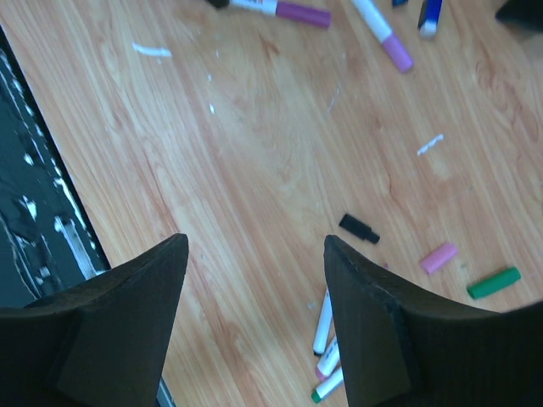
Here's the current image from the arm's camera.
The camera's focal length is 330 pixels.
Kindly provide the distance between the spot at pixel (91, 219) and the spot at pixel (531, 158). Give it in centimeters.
approx 38.0cm
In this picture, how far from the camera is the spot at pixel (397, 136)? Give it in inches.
Close to 10.9in.
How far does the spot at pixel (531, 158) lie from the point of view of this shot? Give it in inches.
It's 10.9in away.
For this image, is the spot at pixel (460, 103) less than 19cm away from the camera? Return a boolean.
false
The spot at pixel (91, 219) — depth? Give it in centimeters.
Roughly 28.5cm.
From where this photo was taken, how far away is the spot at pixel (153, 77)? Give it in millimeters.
Its depth is about 280mm.
